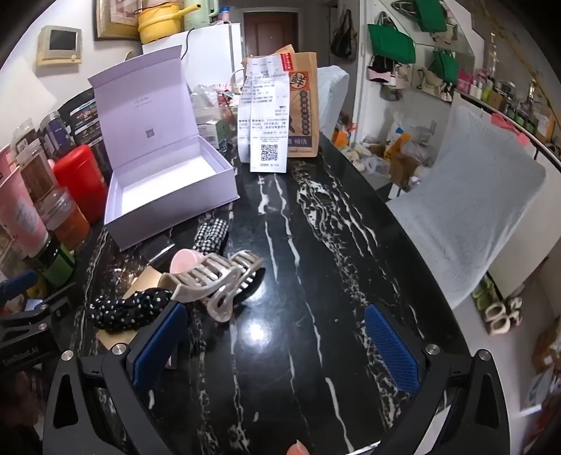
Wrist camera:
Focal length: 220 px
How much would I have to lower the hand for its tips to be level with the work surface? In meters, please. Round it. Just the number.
0.10
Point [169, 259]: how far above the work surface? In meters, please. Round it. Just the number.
0.02
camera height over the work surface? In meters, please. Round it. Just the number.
0.22
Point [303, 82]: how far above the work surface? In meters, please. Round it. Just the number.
0.18
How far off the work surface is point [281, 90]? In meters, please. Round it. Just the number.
0.16
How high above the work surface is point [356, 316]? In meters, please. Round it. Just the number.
0.00
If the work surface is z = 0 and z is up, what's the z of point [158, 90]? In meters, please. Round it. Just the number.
0.19
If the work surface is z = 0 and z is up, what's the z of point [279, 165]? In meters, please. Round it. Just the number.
0.02
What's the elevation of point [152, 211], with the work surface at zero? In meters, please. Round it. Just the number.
0.04
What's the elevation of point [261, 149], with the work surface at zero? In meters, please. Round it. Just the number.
0.04
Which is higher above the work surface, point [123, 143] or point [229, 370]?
point [123, 143]
